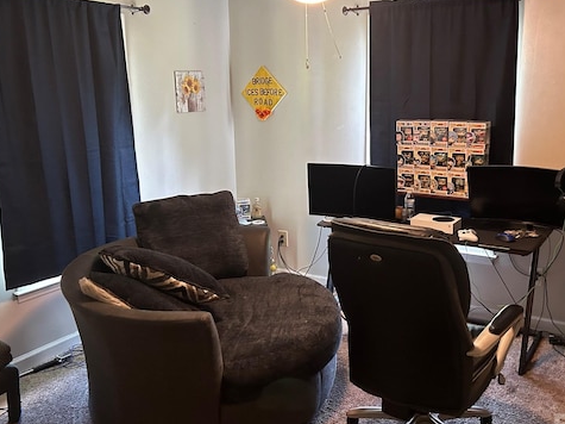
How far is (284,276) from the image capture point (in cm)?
336

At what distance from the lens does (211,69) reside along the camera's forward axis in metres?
4.40

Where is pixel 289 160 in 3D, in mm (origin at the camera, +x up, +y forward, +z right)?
(390, 4449, 54)

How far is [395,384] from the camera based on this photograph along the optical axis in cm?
228

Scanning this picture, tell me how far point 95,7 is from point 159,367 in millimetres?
2143

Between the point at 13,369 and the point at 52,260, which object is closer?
the point at 13,369

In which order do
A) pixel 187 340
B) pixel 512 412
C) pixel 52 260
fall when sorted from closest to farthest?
pixel 187 340
pixel 512 412
pixel 52 260

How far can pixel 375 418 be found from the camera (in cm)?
267

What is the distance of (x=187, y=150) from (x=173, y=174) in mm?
212

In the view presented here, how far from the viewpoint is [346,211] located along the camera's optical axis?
381 cm

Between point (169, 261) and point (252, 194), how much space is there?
1.96 metres

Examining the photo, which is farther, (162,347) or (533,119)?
(533,119)

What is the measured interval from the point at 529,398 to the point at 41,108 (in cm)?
293

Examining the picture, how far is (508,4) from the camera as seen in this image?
10.9ft

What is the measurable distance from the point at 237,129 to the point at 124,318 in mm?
2527

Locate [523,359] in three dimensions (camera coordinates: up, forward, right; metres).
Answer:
(-0.79, 3.18, 1.30)

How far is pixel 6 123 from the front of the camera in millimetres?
3063

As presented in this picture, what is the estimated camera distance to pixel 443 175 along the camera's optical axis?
366 cm

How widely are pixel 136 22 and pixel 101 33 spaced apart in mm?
373

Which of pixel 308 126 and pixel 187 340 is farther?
pixel 308 126

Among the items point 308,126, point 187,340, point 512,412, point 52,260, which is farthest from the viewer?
point 308,126

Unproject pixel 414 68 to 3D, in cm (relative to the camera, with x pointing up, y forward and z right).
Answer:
(90, 368, 83)

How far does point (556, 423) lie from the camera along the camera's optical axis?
2.72m
